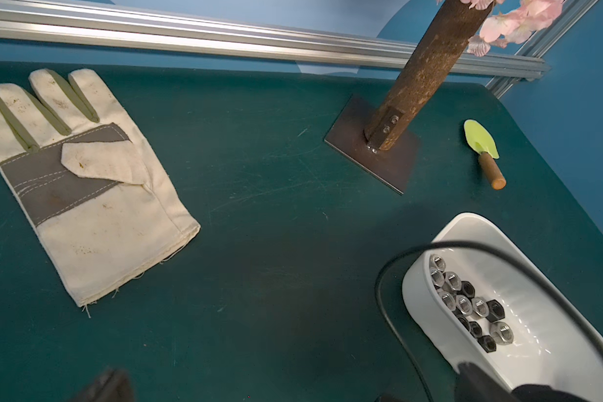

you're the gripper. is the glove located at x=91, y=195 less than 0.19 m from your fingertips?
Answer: No
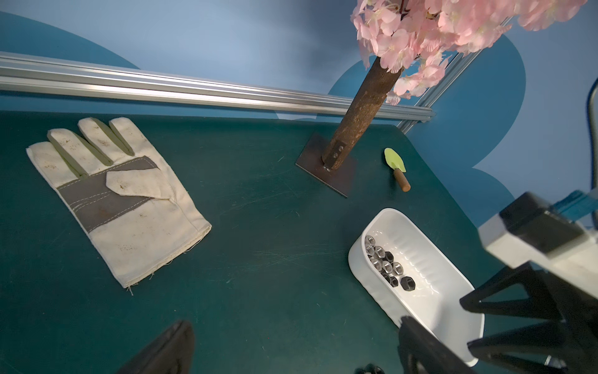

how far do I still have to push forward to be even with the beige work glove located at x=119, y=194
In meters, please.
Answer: About 0.203 m
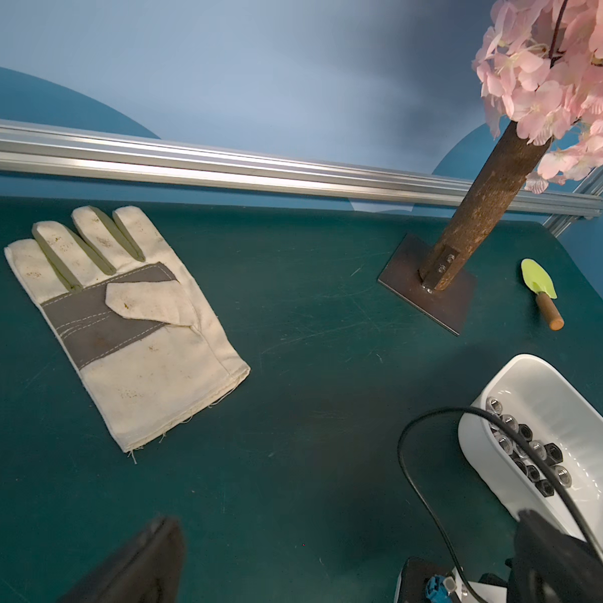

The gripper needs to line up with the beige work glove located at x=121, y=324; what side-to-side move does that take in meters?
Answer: 0.217 m left
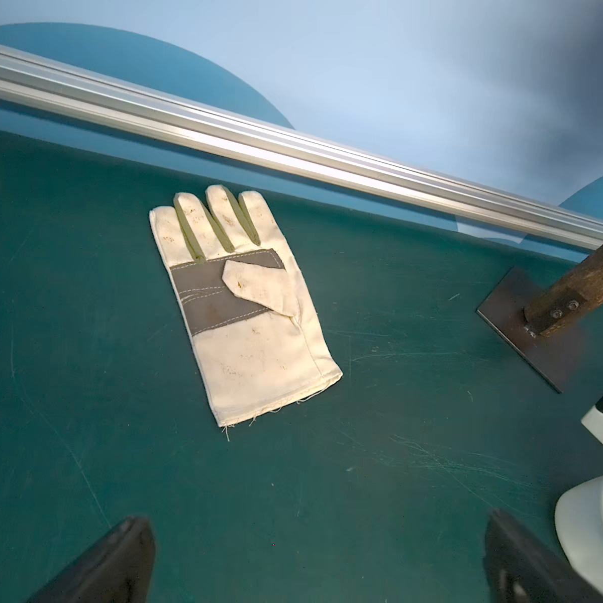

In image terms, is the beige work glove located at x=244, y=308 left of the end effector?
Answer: Yes
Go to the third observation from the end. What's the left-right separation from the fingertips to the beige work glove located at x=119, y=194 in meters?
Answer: 0.247 m left
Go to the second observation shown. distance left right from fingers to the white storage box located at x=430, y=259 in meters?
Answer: 0.273 m right
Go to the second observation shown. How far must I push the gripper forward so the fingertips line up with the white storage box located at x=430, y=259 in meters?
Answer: About 0.265 m
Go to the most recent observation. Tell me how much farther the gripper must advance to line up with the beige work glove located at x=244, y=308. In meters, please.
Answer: About 0.242 m
